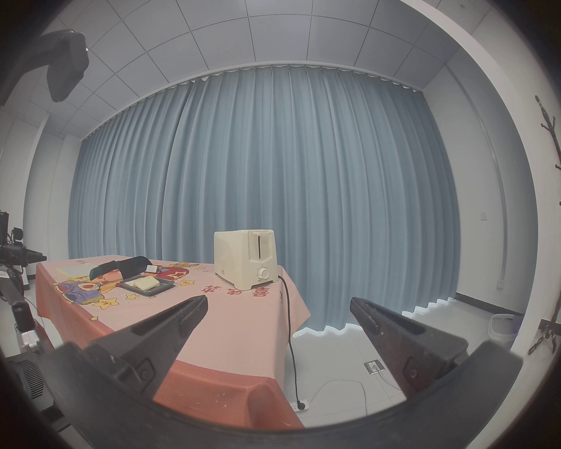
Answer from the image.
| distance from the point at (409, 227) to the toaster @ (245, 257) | 154.2 cm |
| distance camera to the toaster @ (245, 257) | 38.6 cm |
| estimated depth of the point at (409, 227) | 116.8 cm |
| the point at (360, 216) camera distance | 120.6 cm |
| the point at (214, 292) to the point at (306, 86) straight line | 199.1 cm |
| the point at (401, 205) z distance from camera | 118.2 cm |
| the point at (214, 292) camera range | 35.3 cm |
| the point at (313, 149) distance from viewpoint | 124.3 cm |
